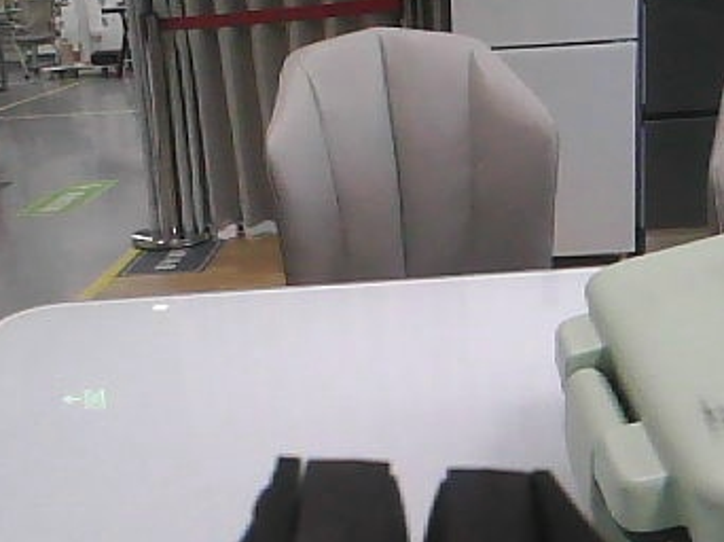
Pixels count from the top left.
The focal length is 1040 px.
Query: Which has more distance from the camera: the point at column 674, row 365 or the point at column 502, row 479? Return JSON.
Result: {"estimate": "point at column 674, row 365"}
Query: If I'm looking through this camera, how far away is the point at column 475, row 140 in cm? Return JSON.
Result: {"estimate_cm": 173.9}
Query: From the camera, how far is the point at column 272, row 492 in cm? Return JSON.
Result: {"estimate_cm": 10.6}
